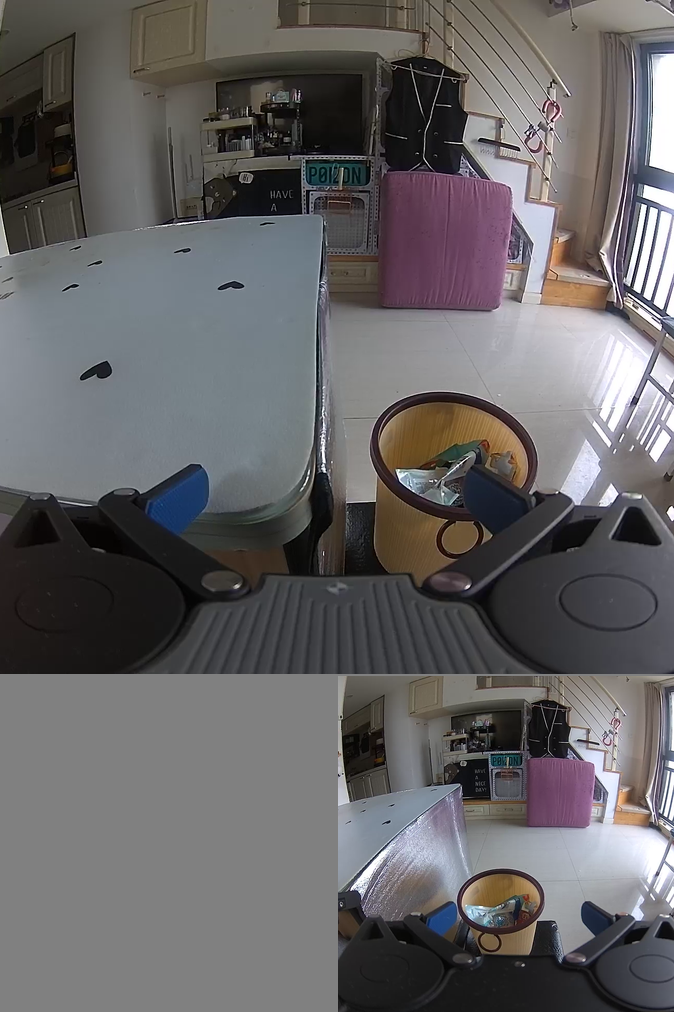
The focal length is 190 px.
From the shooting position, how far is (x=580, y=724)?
1739 millimetres

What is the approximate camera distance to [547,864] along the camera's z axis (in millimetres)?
1530

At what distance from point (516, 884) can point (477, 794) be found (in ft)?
6.291

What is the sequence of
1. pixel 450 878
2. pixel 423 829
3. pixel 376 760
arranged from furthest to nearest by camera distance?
pixel 376 760
pixel 450 878
pixel 423 829

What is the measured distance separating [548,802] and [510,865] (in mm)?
882

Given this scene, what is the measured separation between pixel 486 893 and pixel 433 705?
2.287 metres

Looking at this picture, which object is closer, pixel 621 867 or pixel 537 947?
pixel 537 947

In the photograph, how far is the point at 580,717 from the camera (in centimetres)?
170.3

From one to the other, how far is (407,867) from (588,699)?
2363mm

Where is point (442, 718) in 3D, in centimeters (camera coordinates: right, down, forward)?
(-94.1, -179.7, 223.0)

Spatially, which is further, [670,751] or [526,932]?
[670,751]

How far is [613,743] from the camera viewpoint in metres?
1.791

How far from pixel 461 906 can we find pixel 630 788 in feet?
9.271

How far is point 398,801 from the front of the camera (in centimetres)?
62.2

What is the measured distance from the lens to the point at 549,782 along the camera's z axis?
75.66 inches

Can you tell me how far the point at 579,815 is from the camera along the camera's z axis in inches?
80.51

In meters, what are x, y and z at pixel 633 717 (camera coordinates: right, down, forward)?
(1.799, -1.902, 1.881)

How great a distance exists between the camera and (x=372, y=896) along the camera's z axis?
0.861ft

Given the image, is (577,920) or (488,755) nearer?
(577,920)

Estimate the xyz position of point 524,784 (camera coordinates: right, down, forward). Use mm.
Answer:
(201, -695, 2161)

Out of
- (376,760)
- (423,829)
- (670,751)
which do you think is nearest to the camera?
(423,829)

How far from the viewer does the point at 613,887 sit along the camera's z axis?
48.53 inches

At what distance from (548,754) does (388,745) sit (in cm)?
209.7
